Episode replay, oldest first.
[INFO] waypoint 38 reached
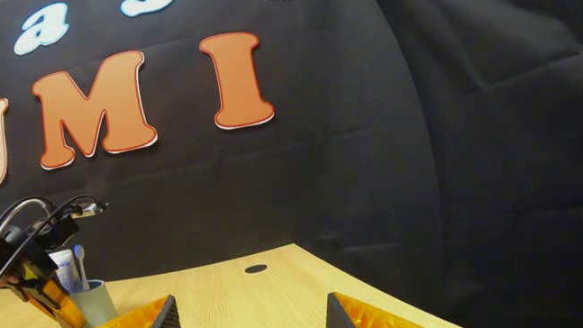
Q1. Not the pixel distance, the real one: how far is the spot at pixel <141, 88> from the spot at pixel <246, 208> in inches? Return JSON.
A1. {"result_in": 17.3}

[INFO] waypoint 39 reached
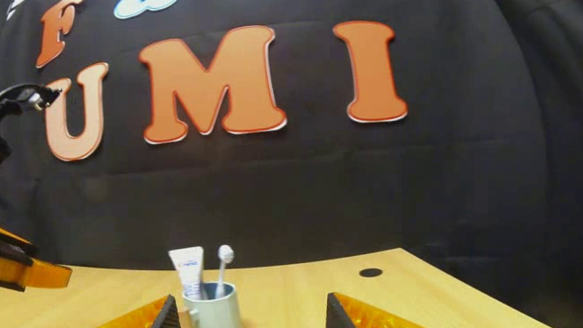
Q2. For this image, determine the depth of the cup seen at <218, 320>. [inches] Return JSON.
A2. {"result_in": 12.9}

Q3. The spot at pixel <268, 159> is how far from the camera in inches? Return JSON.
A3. {"result_in": 26.6}

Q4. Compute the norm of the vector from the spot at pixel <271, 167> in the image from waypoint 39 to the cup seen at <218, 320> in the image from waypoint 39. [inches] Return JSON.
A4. {"result_in": 16.4}

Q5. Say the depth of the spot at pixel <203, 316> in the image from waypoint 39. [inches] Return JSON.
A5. {"result_in": 12.8}

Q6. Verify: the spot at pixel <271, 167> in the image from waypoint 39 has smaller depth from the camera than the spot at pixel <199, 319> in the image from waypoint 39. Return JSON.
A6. {"result": false}

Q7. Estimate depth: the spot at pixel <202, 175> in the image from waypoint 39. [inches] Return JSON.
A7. {"result_in": 26.7}

